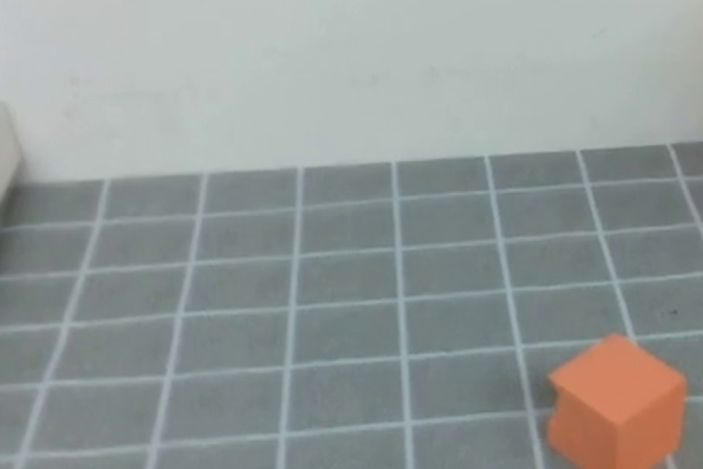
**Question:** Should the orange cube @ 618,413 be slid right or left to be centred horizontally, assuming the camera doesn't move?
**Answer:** left

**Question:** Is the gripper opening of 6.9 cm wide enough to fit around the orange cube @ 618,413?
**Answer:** yep

